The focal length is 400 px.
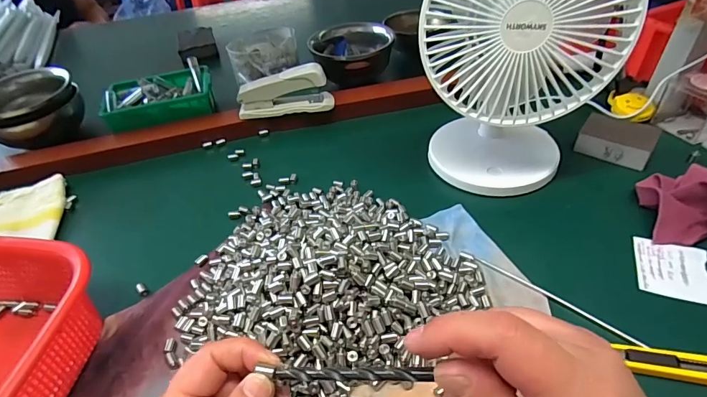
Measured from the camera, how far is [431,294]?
0.32 m

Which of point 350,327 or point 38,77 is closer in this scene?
point 350,327

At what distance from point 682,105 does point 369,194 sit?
1.321ft

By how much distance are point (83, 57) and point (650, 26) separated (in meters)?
1.67

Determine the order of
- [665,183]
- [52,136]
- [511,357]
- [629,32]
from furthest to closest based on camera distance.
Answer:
[52,136], [665,183], [629,32], [511,357]

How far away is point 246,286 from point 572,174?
38.2cm

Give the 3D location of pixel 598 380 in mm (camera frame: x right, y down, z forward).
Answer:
(91, 68, 152)

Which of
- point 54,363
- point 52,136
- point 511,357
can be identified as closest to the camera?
point 511,357

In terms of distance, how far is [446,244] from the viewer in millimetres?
374

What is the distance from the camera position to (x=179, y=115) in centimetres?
55.5

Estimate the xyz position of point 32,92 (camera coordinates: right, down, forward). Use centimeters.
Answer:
(-46.3, -15.3, 56.4)

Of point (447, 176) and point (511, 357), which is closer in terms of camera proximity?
point (511, 357)

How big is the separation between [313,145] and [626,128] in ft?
1.25

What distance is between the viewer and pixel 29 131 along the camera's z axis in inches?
20.45

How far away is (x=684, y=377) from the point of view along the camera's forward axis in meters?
0.27

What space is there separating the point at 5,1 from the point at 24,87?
2.005 ft

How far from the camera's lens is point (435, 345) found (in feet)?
0.56

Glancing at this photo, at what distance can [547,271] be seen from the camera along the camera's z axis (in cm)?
49.1

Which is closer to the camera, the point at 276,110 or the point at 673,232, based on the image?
the point at 673,232

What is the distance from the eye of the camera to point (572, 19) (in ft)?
1.16

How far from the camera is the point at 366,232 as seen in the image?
0.35m

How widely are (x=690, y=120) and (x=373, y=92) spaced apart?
15.54 inches

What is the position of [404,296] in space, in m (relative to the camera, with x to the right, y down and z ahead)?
(0.038, 0.075, 0.309)
